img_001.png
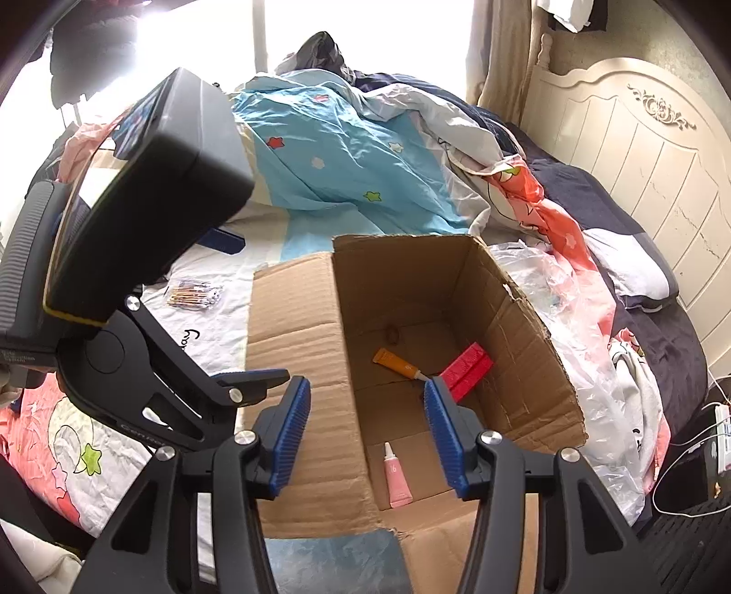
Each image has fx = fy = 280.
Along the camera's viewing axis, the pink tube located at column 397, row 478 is 264 millimeters out.
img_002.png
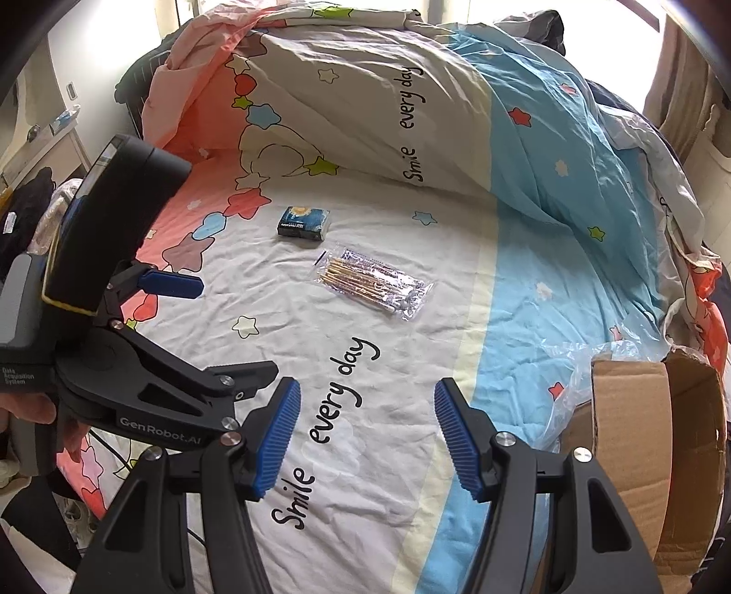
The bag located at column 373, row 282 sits 320 millimeters from the camera.
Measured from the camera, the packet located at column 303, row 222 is 346 millimeters away.
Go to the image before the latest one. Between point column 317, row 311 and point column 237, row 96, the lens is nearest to point column 317, row 311.
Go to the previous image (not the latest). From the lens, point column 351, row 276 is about 299 millimeters away.
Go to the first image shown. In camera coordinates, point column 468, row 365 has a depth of 278 millimeters.
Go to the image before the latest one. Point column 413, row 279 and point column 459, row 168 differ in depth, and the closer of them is point column 413, row 279.
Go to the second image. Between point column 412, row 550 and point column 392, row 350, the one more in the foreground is point column 412, row 550.
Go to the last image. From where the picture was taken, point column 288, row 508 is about 205 millimeters away.
